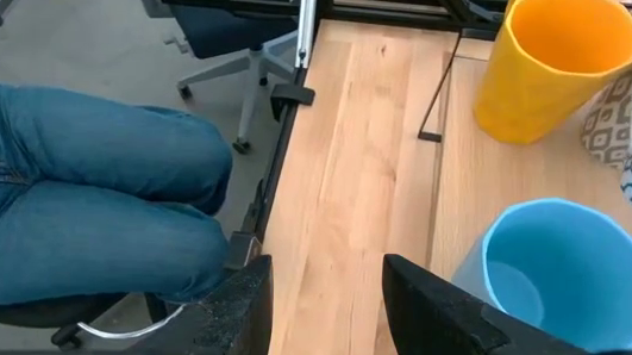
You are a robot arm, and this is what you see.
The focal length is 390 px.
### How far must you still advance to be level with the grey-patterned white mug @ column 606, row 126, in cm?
19.8

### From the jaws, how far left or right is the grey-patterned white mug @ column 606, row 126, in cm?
22.8 right

